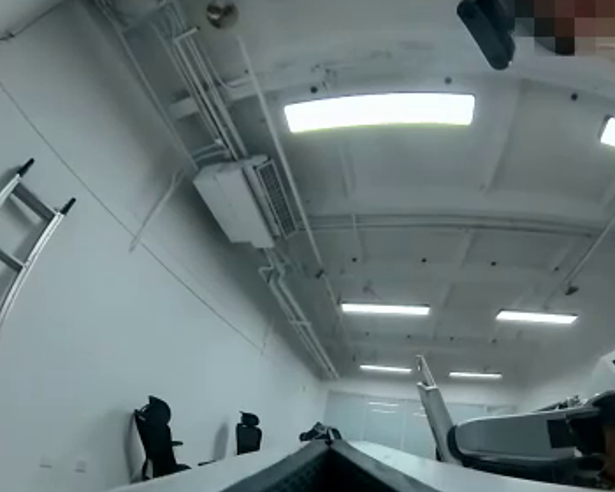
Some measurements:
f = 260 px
[INFO] distance from camera to the spot at pixel (332, 274) (meters): 4.5
[INFO] camera range to the spot at pixel (440, 125) (meters): 2.3
[INFO] camera-to-spot at pixel (252, 108) distance (meters): 2.5
[INFO] true distance the spot at pixel (159, 215) to the spot at pixel (252, 108) (meters): 1.3
[INFO] the spot at pixel (159, 215) vs the spot at pixel (387, 99) closest: spot at pixel (387, 99)
[INFO] the spot at pixel (292, 92) depth (meters): 2.3
[INFO] estimated depth of the spot at pixel (417, 78) (meters): 1.9
